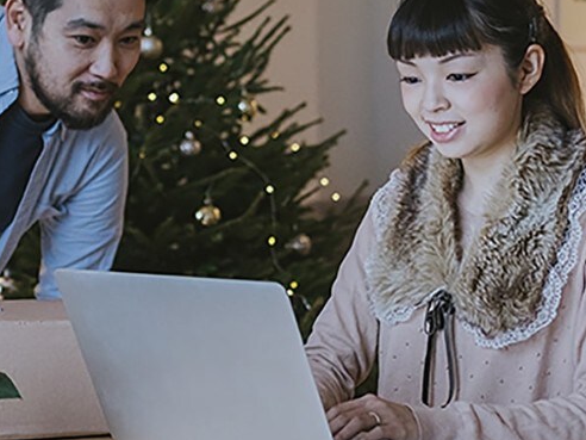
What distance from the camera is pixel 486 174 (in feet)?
6.24

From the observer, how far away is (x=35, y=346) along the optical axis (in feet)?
5.41

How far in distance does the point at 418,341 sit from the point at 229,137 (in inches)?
55.2

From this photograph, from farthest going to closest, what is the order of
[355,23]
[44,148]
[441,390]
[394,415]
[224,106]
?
[355,23] → [224,106] → [44,148] → [441,390] → [394,415]

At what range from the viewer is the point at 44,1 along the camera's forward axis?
85.7 inches

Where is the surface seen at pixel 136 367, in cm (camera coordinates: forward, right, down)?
(150, -14, 14)

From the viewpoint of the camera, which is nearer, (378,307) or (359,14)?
(378,307)

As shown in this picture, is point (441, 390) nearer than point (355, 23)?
Yes

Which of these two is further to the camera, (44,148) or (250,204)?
(250,204)

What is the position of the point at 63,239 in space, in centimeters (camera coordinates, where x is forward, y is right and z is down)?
(241, -34, 3)

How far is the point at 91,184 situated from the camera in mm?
2382

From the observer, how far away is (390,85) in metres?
4.52

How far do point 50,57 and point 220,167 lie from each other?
112 centimetres

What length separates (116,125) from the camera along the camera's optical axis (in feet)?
7.87

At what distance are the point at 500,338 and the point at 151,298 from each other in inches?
20.9

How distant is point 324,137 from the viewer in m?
4.42

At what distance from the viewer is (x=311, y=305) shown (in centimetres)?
331

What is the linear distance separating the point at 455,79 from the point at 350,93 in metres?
2.69

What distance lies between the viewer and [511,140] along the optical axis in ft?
6.17

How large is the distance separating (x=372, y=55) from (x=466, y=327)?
2.75 metres

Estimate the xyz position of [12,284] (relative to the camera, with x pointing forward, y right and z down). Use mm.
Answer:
(3090, -533, 123)

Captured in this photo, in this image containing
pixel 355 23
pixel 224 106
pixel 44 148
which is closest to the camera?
pixel 44 148

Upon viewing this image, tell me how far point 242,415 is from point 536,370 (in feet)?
1.72
